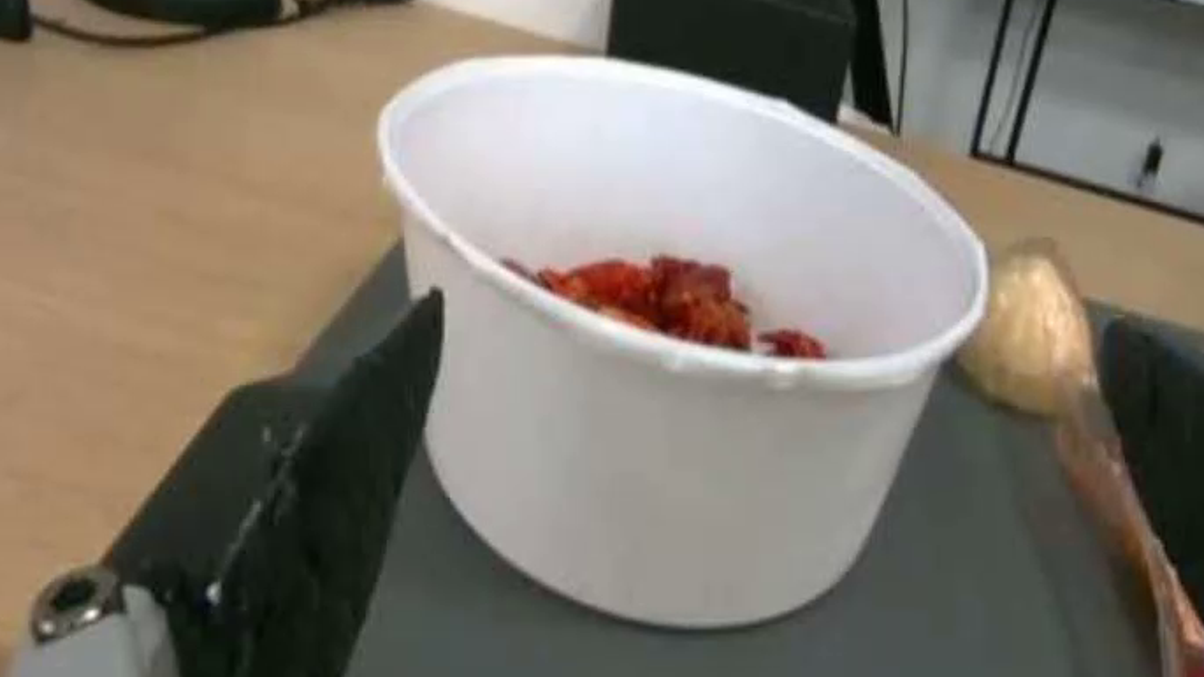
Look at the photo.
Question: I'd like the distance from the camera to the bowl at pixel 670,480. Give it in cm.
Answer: 25.5

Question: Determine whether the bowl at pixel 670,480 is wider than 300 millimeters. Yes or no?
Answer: no

